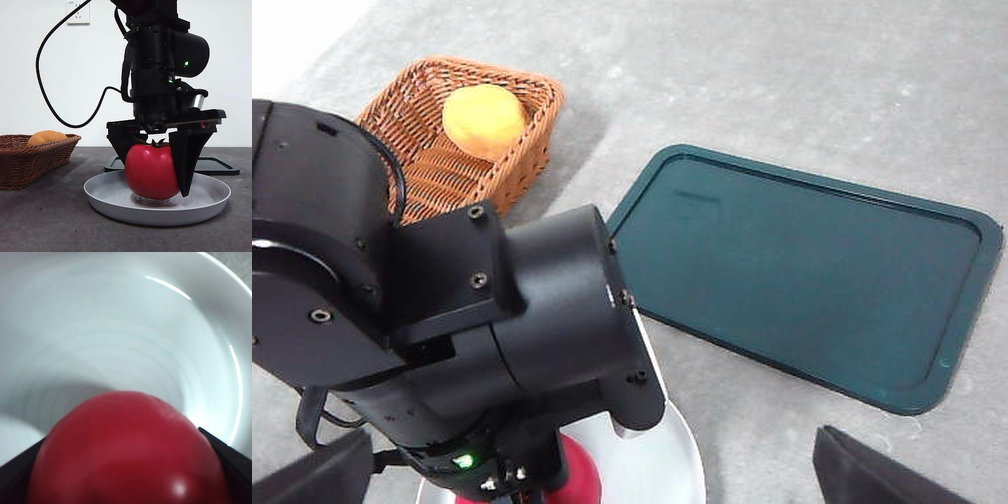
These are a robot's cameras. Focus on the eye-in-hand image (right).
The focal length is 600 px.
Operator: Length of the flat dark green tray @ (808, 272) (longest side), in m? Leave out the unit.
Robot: 0.268
